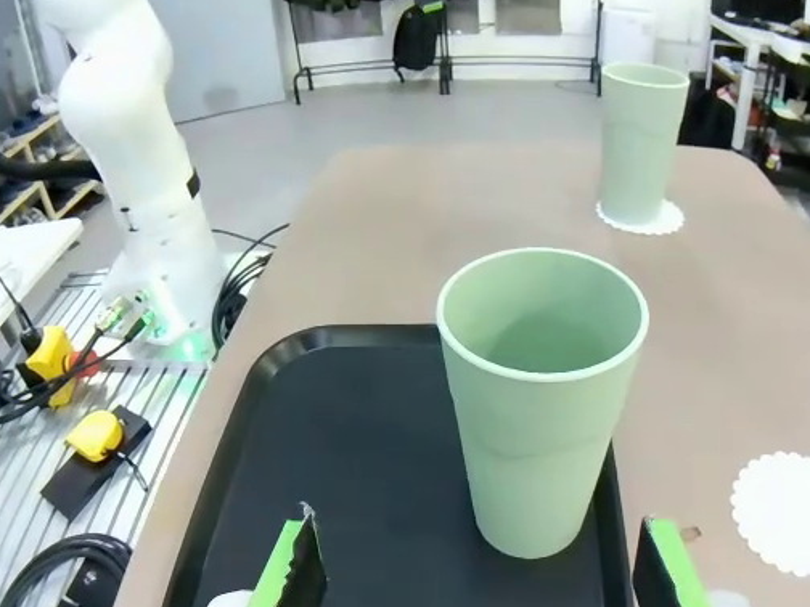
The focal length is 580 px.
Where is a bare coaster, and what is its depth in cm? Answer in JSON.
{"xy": [796, 514], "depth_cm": 33.1}
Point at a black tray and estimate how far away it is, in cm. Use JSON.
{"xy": [352, 450], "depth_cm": 38.6}
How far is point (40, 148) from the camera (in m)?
2.38
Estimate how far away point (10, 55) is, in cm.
213.1
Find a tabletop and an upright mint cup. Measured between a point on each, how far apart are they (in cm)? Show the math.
Tabletop: pixel (433, 207), depth ≈ 62.5 cm
Upright mint cup: pixel (544, 402), depth ≈ 21.2 cm
Gap in the image plane ≈ 20.2 cm
Depth gap = 62.5 - 21.2 = 41.3 cm
Total distance = sqrt(gap in the image plane^2 + depth gap^2) = sqrt(20.2^2 + 41.3^2) = 46.0 cm
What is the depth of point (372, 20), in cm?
345.1
